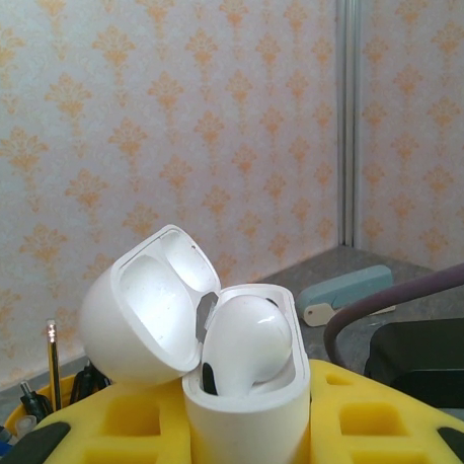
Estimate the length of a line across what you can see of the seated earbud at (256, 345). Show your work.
Physical span ≈ 1.7 cm
Opposite edges: (204, 345), (291, 345)
Apparent span = 291 − 204 = 87 px
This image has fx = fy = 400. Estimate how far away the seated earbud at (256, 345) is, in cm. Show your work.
Distance from the camera = focal length × physical span ÷ apparent span = 400 × 1.7 ÷ 87 = 7.8 cm
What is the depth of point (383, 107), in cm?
80.5
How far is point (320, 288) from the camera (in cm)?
58.8
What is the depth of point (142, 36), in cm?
56.5
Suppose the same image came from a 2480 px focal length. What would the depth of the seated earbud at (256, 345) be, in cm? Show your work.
Distance from the camera = focal length × physical span ÷ apparent span = 2480 × 1.7 ÷ 87 = 48.5 cm
